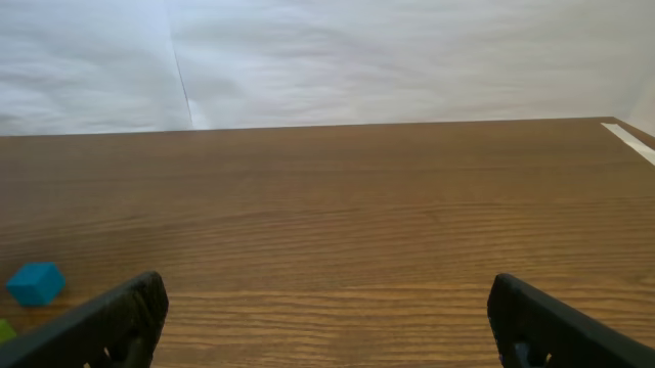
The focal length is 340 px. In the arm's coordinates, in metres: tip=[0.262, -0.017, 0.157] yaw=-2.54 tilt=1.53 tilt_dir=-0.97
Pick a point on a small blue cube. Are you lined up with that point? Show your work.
Small blue cube: pixel (35, 285)
Spot straight below the gripper: below the image
Offset right in the image: about -0.267 m
Offset up in the image: about 0.135 m
Image right, in the arm's axes = (cos(yaw), sin(yaw)) = (cos(-2.54), sin(-2.54)) = (-0.824, -0.566)
Image up, in the arm's axes = (-sin(yaw), cos(yaw)) = (0.566, -0.824)
Move = offset right * image right + offset up * image up = -0.267 * (-0.824, -0.566) + 0.135 * (0.566, -0.824) = (0.296, 0.040) m
New position = tip + move = (0.262, -0.017) + (0.296, 0.040) = (0.558, 0.023) m
Distance to move = sqrt(0.296^2 + 0.040^2) = 0.299 m
Lined up (within 0.02 m)? 0.299 >= 0.02, so no
